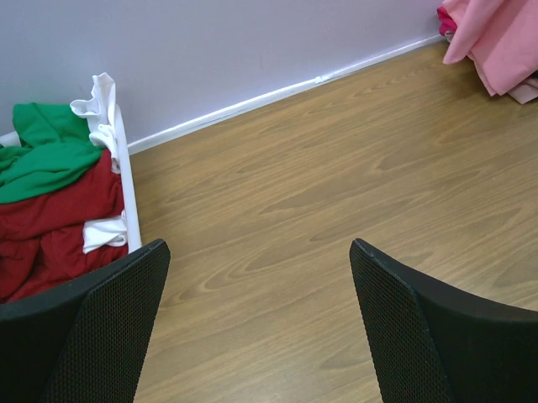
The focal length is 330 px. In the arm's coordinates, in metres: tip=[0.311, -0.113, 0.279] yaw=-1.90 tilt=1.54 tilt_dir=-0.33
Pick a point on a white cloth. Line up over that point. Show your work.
White cloth: at (109, 231)
Going straight down, the gripper lands at: (304, 371)
Offset right in the picture ≈ -0.248 m
Offset up in the picture ≈ 0.170 m
Picture right, in the arm's axes = (cos(yaw), sin(yaw)) = (cos(-1.90), sin(-1.90)) = (-0.323, -0.946)
Picture up, in the arm's axes = (-sin(yaw), cos(yaw)) = (0.946, -0.323)
Move = offset right × picture right + offset up × picture up = -0.248 × (-0.323, -0.946) + 0.170 × (0.946, -0.323) = (0.241, 0.180) m
New position = tip + move = (0.311, -0.113) + (0.241, 0.180) = (0.552, 0.067) m
Length of the move = √(0.241² + 0.180²) = 0.301 m
Lined up already (within 0.02 m)? 0.301 ≥ 0.02, so no
